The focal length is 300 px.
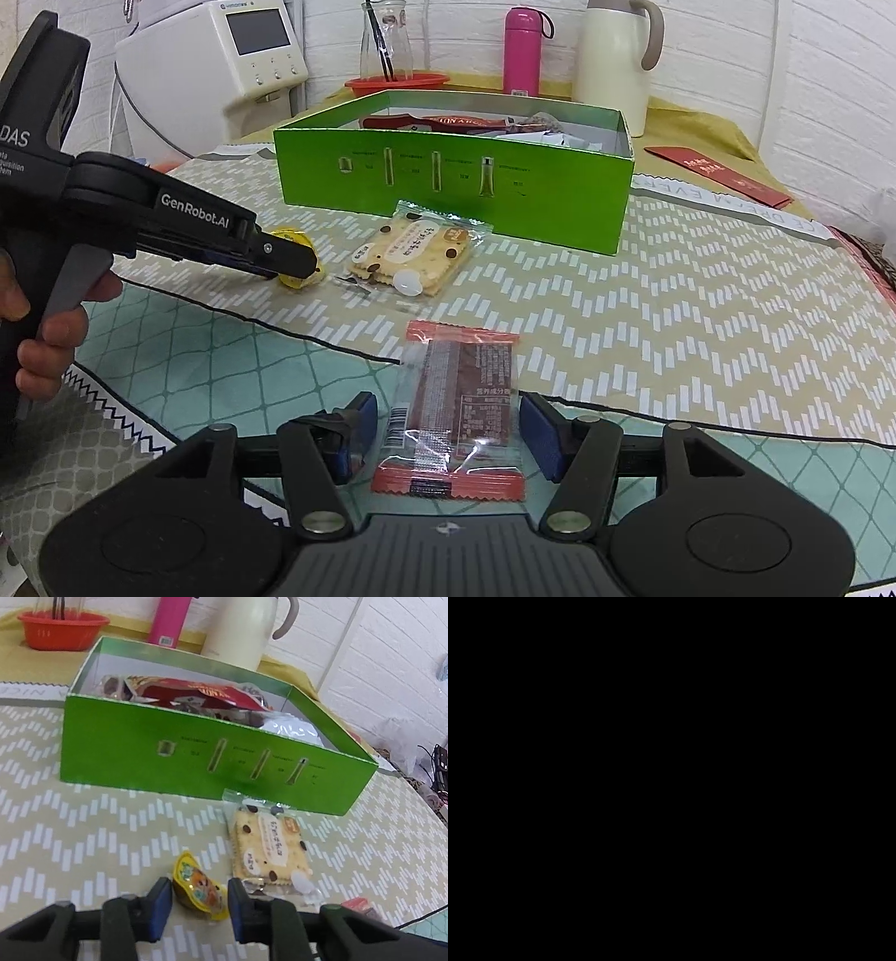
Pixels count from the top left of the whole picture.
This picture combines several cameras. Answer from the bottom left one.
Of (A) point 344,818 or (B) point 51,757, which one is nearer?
(B) point 51,757

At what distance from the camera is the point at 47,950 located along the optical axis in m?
0.06

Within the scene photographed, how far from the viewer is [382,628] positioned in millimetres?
759

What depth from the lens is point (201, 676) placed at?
388 mm

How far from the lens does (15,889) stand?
4.87 inches

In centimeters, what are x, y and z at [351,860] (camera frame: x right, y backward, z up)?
(11.5, -25.0, -7.1)

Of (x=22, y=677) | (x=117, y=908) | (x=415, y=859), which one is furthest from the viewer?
(x=22, y=677)

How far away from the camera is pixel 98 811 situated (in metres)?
0.19

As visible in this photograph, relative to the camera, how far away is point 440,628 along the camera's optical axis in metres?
0.79

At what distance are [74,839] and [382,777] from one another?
485 millimetres

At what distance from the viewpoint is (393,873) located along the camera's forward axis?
10.19 inches

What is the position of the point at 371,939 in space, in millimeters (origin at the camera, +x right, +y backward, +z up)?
(46, -76, -48)

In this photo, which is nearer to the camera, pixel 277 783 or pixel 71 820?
pixel 71 820

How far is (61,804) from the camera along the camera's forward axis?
18.4 cm

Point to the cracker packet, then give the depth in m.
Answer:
(265, 846), 0.204 m

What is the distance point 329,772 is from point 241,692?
0.13 metres

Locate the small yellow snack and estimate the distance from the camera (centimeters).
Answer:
[200, 886], 15.3 centimeters

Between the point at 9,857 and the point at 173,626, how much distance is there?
22.23 inches

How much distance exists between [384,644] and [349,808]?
0.77m
